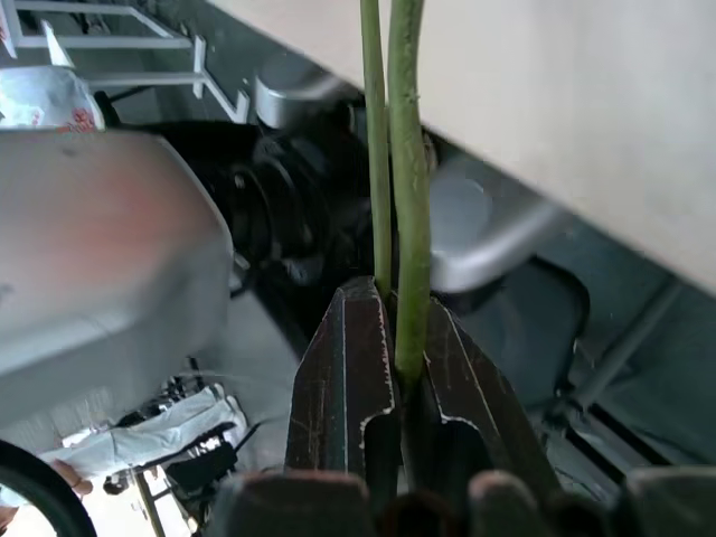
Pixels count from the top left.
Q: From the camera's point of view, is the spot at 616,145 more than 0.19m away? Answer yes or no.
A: No.
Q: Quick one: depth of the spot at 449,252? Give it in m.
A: 0.303m or so.
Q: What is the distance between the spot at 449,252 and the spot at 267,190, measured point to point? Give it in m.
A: The distance is about 0.133m.
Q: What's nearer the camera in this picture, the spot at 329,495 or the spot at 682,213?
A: Should be the spot at 329,495.
